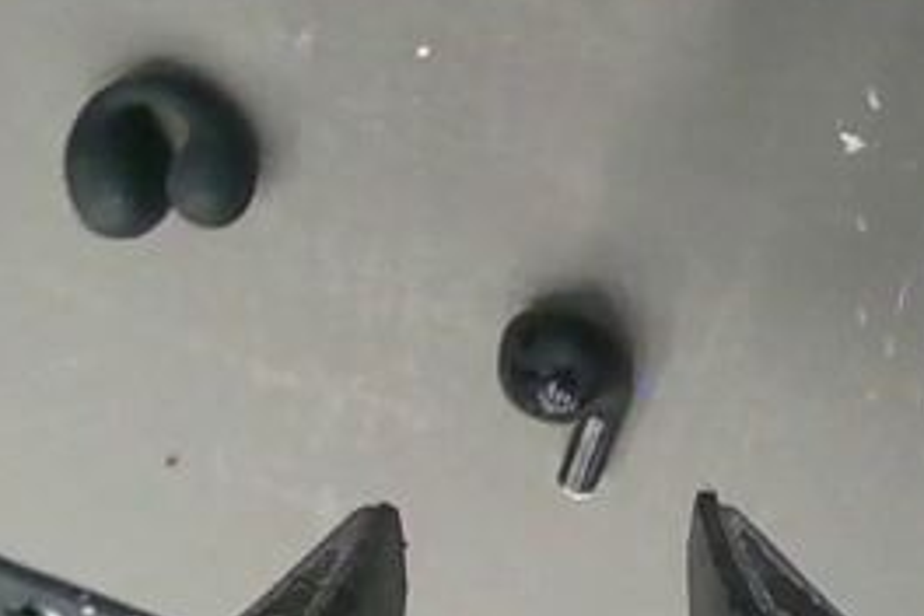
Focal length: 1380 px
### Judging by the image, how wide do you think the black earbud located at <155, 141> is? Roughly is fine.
The width of the black earbud located at <155, 141> is 3 centimeters.

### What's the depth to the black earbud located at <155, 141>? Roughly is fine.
From where the picture was taken, the black earbud located at <155, 141> is about 19 centimeters away.

